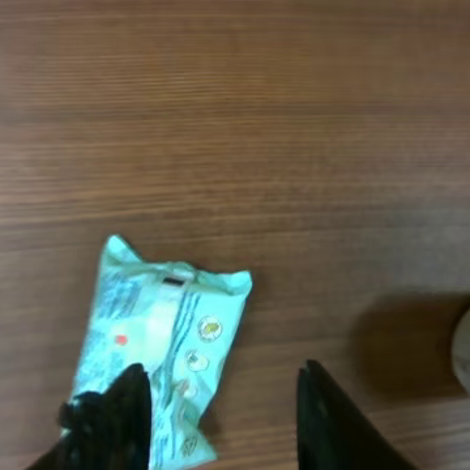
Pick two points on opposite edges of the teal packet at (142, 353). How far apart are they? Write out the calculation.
Physical size ≈ 6.9 cm
Edges: (85, 341), (220, 370)
Size in the image = √((220 − 85)² + (370 − 341)²) = 138 px
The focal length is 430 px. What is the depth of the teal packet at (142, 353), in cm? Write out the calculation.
Distance = focal length × physical size ÷ size in the image = 430 × 6.9 ÷ 138 = 21.5 cm
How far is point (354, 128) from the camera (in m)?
0.25
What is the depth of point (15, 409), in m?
0.22
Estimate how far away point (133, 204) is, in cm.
22.8
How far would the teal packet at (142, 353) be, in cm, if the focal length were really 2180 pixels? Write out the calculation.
Distance = focal length × physical size ÷ size in the image = 2180 × 6.9 ÷ 138 = 109.0 cm
